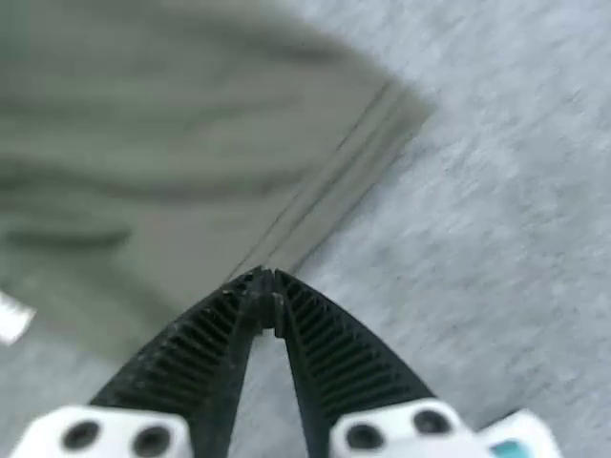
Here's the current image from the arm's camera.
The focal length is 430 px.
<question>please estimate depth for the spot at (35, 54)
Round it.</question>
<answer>Roughly 0.16m.</answer>
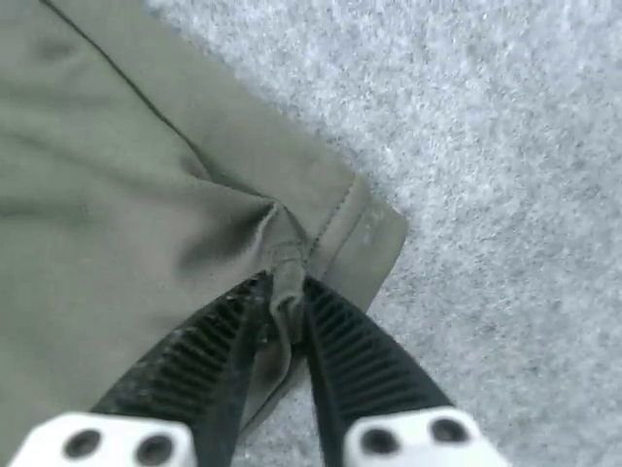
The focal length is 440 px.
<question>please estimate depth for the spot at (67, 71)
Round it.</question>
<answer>Roughly 0.12m.</answer>
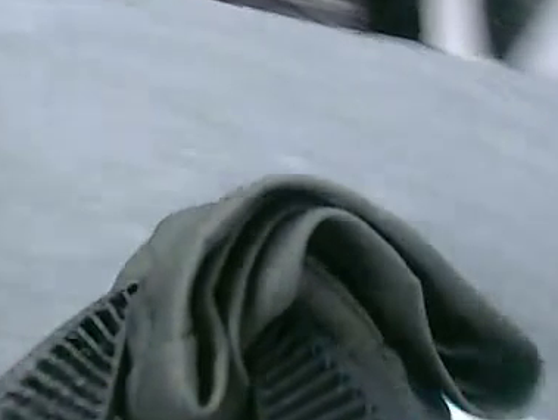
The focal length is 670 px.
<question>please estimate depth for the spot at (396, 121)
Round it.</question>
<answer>Roughly 0.42m.</answer>
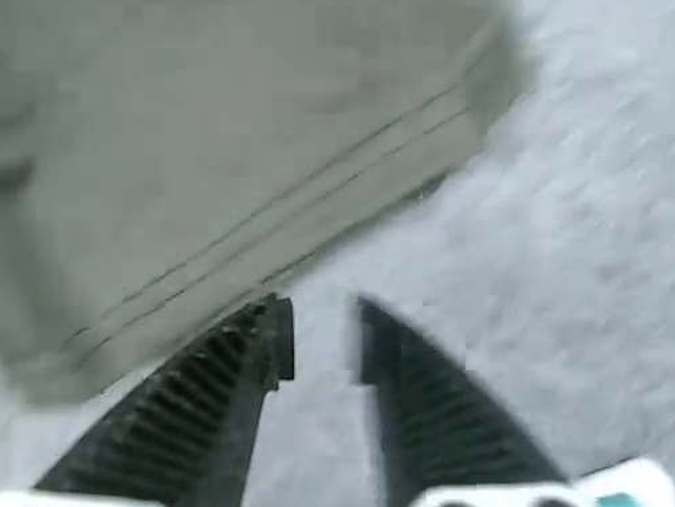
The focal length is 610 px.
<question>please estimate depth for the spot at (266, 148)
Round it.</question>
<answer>Roughly 0.19m.</answer>
